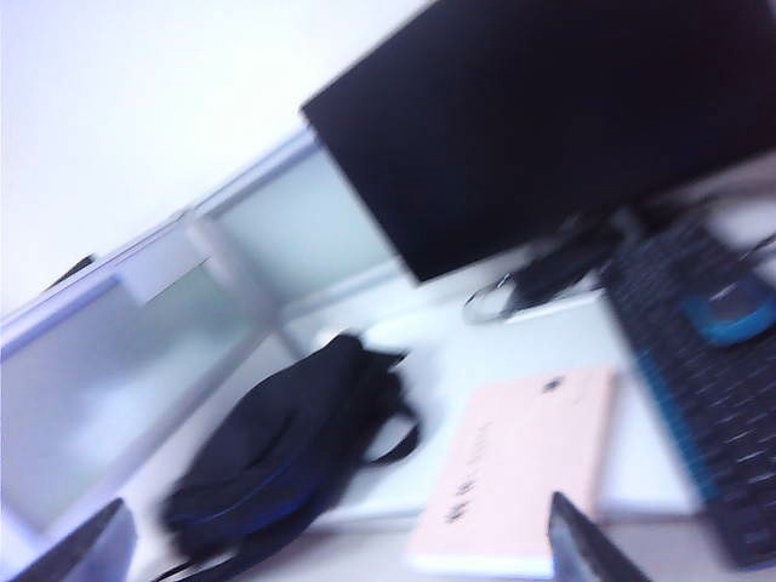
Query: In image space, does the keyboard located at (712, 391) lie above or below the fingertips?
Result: In the shot, the keyboard located at (712, 391) is above the fingertips.
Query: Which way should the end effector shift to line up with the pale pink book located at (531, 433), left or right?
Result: It's right for the pale pink book located at (531, 433).
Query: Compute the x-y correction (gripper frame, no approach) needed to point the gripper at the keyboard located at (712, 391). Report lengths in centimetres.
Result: Aligning the claw with the keyboard located at (712, 391) in the tool frame takes 24.9 centimetres to the right and 20.9 centimetres down.
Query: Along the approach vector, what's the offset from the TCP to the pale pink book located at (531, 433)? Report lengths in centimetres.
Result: Looks like 30.7 centimetres.
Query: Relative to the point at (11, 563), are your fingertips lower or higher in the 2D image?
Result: In the 2D image, the fingertips appear higher than the point at (11, 563).
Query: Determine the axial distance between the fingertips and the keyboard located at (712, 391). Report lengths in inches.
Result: 10.5 inches.
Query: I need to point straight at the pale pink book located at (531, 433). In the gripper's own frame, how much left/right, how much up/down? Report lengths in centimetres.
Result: The sideways and vertical offset from the gripper's axis to the pale pink book located at (531, 433) is 12.9 centimetres to the right and 29.9 centimetres down.
